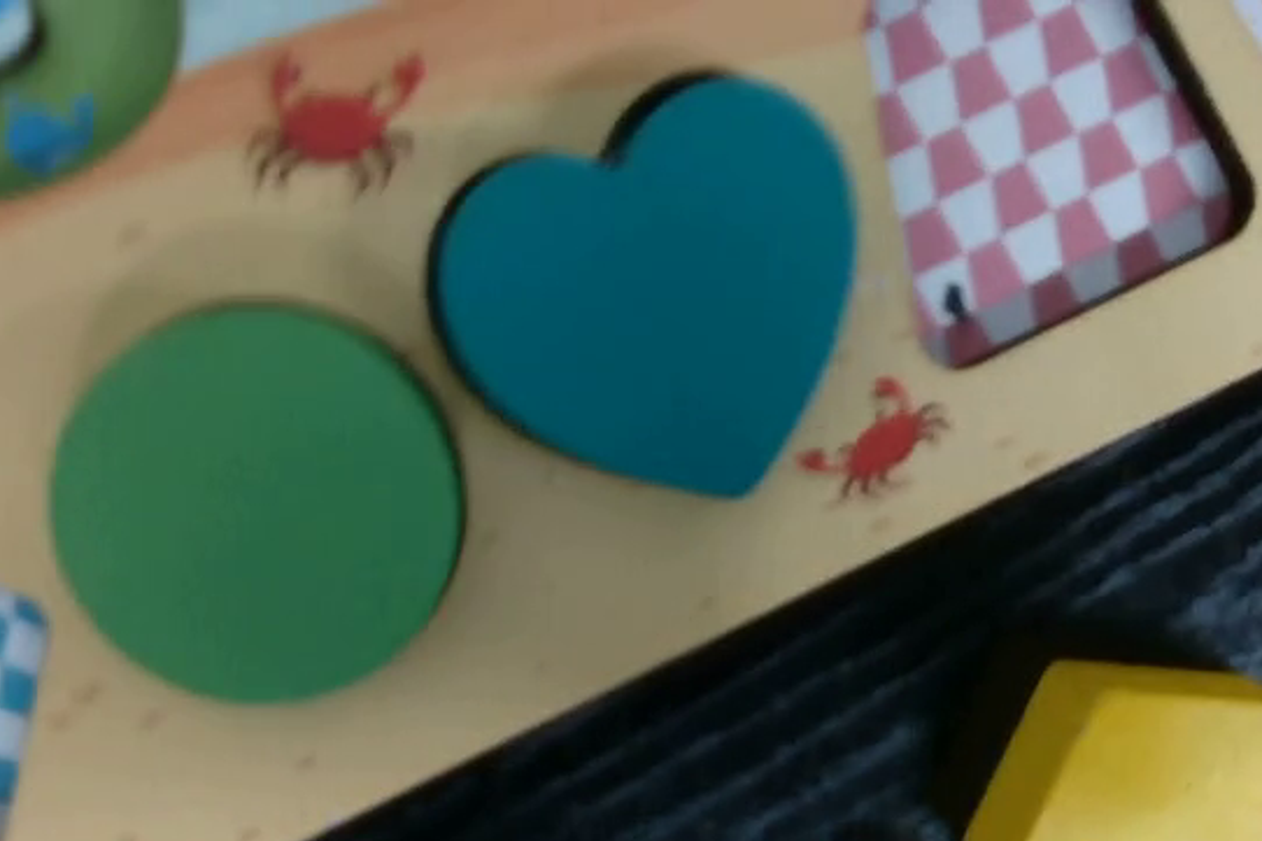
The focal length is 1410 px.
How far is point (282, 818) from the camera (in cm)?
13.6
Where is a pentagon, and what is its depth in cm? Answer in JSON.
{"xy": [1153, 828], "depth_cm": 14.4}
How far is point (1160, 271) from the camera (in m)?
0.140
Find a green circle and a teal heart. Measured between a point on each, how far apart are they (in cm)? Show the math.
Green circle: at (257, 502), depth: about 12.3 cm
Teal heart: at (653, 280), depth: about 12.5 cm
Difference in the image plane: about 4.0 cm
Depth difference = 12.5 - 12.3 = 0.2 cm
Total distance = sqrt(difference in the image plane^2 + depth difference^2) = sqrt(4.0^2 + 0.2^2) = 4.0 cm
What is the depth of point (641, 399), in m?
0.126
